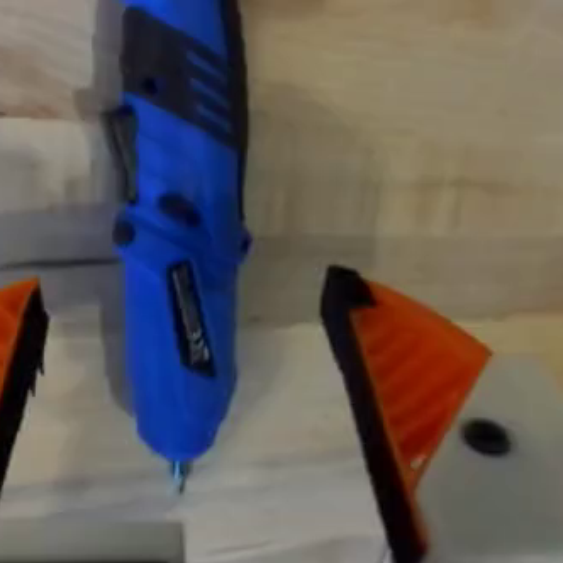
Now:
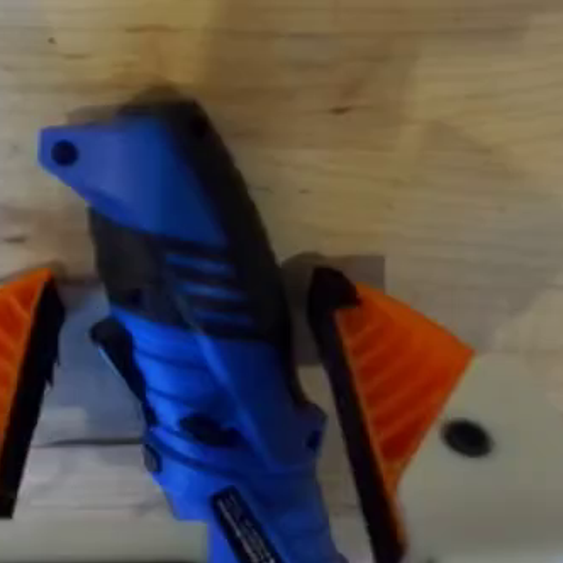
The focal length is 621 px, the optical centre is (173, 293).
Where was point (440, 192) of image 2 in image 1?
[313, 50]
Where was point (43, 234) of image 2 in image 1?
[5, 68]
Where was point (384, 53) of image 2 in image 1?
out of view
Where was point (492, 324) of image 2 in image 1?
[351, 161]
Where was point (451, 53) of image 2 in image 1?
out of view
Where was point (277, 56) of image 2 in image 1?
out of view
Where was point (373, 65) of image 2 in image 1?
out of view
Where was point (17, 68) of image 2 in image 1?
out of view
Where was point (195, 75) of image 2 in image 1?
out of view
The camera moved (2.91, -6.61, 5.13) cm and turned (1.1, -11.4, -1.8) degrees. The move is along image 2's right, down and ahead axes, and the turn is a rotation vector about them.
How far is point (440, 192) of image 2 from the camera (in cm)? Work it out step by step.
Match in image 1: (313, 50)
Lens distortion: small
With the camera's turn undone = (313, 50) rotated by (-1.1, 11.4, 1.8) degrees = (457, 54)
Disparity in y = 54 - 192 = -138 px
Pixels from centre = 54 - 293 = -239 px
Depth = (focal length · move down - pixels from centre · move ahead) / disparity = (621 · (-6.61) - (-239) · 5.13) / (-138) = (-4104.81 - (-1226.07)) / (-138) = -2878.74 / (-138) = 20.9 cm
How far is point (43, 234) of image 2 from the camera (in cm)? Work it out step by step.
Match in image 1: (5, 68)
Lens distortion: small
With the camera's turn undone = (5, 68) rotated by (-1.1, 11.4, 1.8) degrees = (140, 85)
Disparity in y = 85 - 234 = -149 px
Pixels from centre = 85 - 293 = -208 px
Depth = (focal length · move down - pixels from centre · move ahead) / disparity = (621 · (-6.61) - (-208) · 5.13) / (-149) = (-4104.81 - (-1067.04)) / (-149) = -3037.77 / (-149) = 20.4 cm
